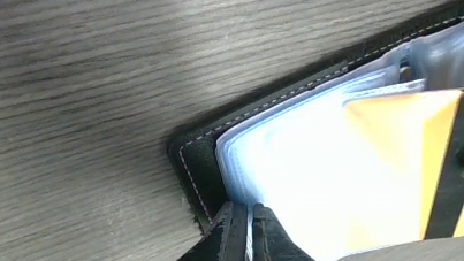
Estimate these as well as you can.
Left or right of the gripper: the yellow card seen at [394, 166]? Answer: Right.
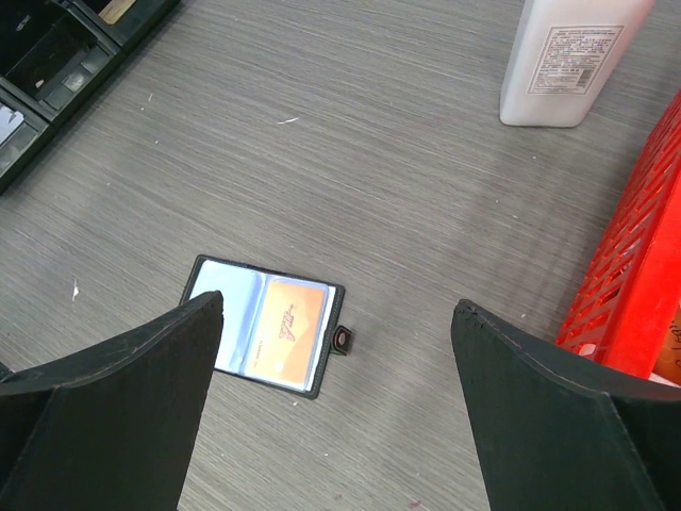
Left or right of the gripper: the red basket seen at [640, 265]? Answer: Right.
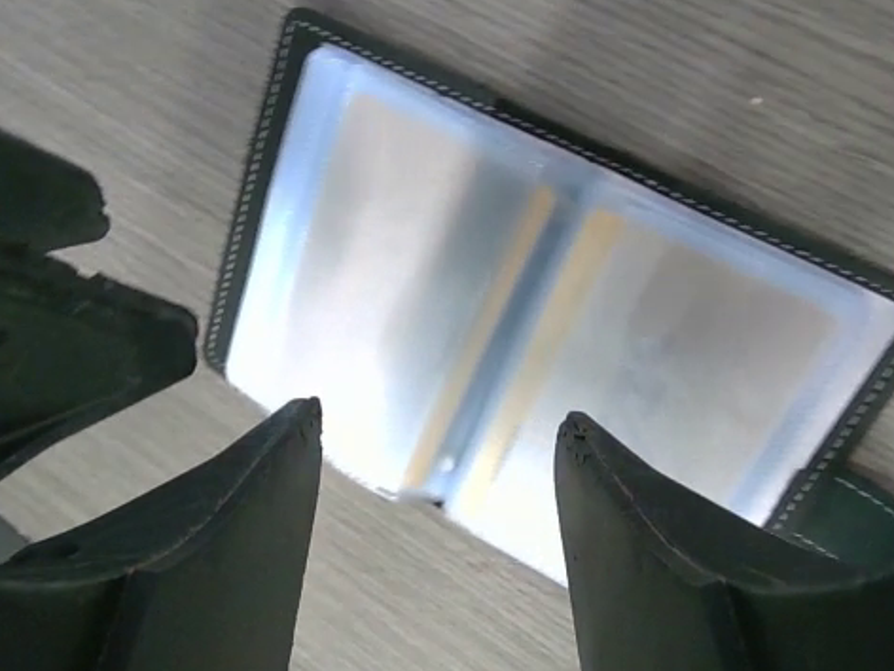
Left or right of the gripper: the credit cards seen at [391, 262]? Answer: Left.
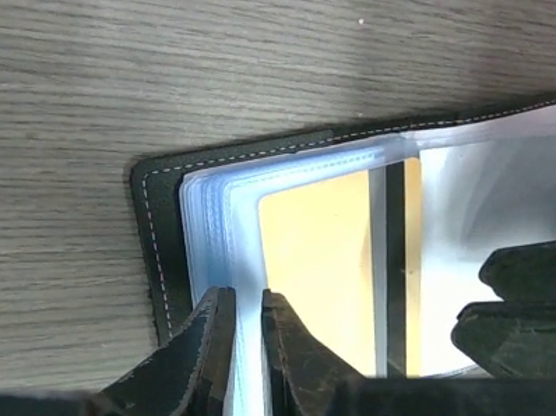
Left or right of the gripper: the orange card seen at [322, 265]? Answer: Right.
